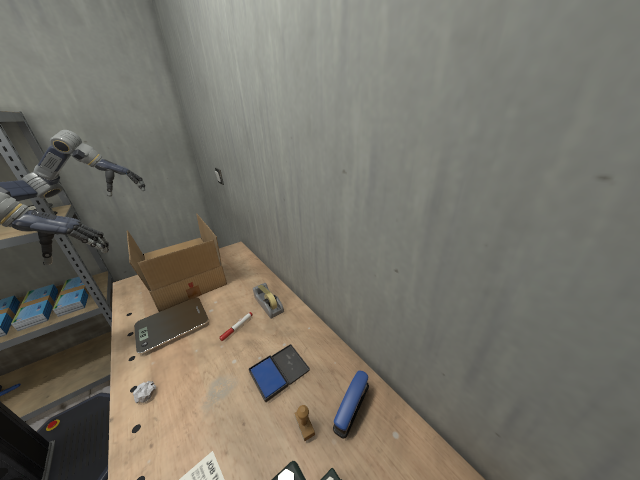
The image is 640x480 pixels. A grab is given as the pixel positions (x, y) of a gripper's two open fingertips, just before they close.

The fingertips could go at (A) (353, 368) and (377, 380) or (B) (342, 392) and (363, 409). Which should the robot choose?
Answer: B

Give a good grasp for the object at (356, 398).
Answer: [[343, 393], [363, 407]]

